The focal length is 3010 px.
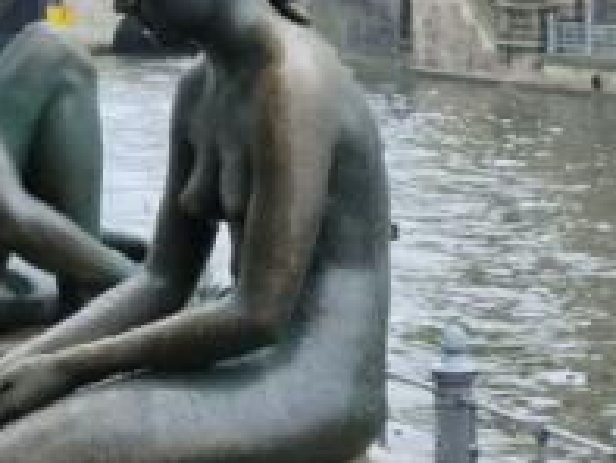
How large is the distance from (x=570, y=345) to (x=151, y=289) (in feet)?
58.2

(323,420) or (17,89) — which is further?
(17,89)

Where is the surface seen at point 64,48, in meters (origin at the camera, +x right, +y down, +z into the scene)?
(-0.57, -0.43, 7.12)

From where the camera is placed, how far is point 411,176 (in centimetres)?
3955

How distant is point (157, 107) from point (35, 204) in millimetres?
48949

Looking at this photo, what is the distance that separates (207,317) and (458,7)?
2256 inches

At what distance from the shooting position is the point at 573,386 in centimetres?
2153

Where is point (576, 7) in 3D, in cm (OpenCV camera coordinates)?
(544, -453, 6071)

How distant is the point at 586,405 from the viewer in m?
20.7

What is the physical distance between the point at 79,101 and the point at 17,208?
426 millimetres

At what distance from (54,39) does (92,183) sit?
350 millimetres

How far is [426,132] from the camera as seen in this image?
47.6 metres

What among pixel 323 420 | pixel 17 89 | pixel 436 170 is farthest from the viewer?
pixel 436 170

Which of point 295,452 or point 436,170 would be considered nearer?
point 295,452

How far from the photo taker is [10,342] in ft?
24.3

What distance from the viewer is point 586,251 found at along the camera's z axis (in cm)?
3025

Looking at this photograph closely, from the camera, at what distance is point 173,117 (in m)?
5.79

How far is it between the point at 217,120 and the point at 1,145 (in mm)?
1386

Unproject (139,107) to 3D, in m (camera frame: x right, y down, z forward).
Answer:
(-3.13, -2.29, 56.02)

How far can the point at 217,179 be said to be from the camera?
568 cm

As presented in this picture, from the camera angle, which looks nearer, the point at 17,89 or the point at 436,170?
the point at 17,89

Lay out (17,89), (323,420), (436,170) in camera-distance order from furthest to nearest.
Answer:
(436,170) → (17,89) → (323,420)

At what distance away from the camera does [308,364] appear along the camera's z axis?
222 inches
